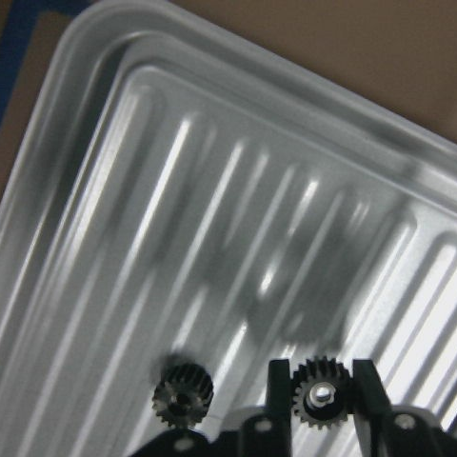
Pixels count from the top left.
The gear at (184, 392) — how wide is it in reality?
I'd estimate 1.0 in.

